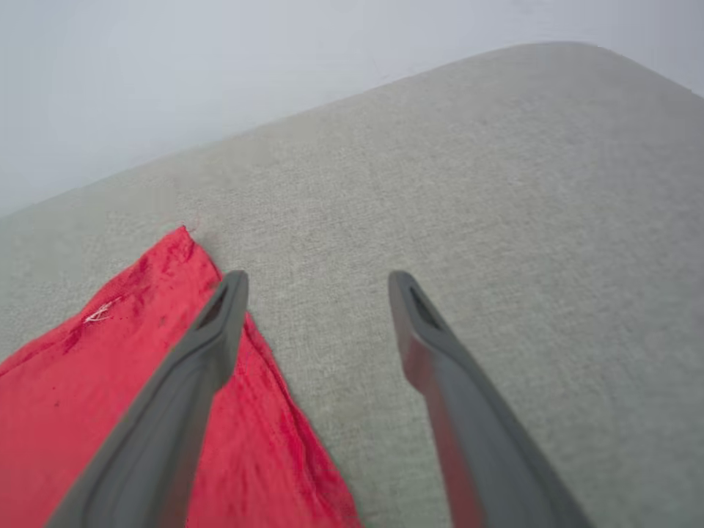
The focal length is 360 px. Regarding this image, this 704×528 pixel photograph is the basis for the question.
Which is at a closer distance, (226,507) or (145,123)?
(226,507)

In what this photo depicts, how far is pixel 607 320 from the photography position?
6.68 inches

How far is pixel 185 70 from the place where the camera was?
45.8 centimetres

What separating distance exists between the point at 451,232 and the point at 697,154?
159 mm

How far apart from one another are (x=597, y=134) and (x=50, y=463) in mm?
379

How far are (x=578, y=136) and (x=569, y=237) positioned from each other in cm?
9.5

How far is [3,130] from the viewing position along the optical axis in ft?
1.50

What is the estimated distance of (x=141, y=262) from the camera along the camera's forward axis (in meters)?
0.24

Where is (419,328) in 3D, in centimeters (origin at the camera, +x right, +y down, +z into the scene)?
(1.6, 1.5, 8.6)

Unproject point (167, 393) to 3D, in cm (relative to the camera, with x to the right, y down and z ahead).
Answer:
(-3.5, 2.5, 6.4)

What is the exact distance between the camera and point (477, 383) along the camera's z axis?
73 millimetres

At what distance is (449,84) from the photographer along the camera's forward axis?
1.089 ft

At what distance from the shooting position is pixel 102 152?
1.676 feet

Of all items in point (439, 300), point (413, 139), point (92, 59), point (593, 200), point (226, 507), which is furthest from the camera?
point (92, 59)

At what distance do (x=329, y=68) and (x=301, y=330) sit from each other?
1.425 feet

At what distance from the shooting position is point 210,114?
506 millimetres

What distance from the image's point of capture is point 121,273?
23.4 cm

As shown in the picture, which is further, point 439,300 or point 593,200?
point 593,200

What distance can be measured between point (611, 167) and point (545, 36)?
15.93 inches

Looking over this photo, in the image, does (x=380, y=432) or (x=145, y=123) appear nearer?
(x=380, y=432)

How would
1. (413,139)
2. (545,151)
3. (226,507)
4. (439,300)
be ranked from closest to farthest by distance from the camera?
(226,507), (439,300), (545,151), (413,139)

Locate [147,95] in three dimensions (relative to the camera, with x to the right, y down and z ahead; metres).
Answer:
(-0.288, -0.238, 0.470)

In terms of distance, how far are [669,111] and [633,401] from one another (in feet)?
0.73
